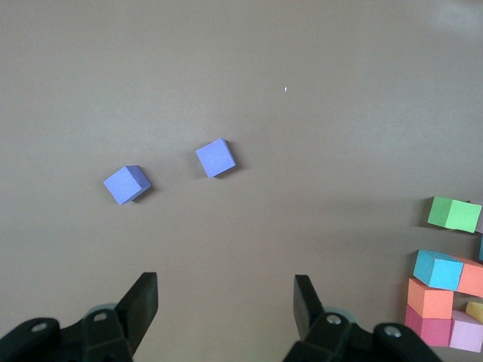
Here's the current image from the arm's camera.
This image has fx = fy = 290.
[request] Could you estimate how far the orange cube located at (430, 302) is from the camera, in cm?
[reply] ~60.5 centimeters.
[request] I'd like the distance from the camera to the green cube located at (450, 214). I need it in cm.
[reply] ~58.3 centimeters.
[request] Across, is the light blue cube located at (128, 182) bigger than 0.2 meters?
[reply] No.
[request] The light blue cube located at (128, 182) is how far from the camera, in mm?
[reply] ~600 millimeters.
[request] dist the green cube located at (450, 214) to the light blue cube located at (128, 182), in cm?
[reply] ~65.5 centimeters.
